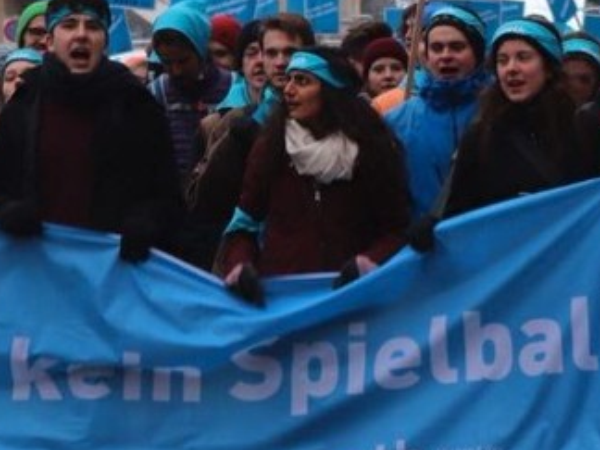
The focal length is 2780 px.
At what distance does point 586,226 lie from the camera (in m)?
8.14

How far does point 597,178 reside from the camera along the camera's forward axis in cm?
823

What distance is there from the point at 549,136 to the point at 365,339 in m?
0.87

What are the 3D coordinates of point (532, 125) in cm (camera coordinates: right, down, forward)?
(71, -30, 843)

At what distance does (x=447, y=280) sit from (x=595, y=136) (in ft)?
2.32

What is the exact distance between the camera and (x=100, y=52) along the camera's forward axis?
8623mm

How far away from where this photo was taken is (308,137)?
832 cm

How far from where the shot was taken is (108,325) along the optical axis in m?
8.26

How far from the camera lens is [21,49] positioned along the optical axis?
11.4 meters

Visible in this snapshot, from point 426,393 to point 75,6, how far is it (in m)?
1.62

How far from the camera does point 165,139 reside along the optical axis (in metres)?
8.67

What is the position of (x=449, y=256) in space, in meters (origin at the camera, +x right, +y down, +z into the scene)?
(0.44, 0.09, 8.12)

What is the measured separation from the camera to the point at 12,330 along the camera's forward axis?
8327mm

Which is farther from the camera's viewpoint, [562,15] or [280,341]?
[562,15]

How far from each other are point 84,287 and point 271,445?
2.42 ft

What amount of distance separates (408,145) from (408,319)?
1.12 metres

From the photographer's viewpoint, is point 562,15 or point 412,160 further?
point 562,15

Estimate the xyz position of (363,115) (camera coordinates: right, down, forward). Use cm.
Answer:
(19, -33, 837)

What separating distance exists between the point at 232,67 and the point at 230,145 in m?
3.03

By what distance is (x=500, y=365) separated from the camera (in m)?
8.10
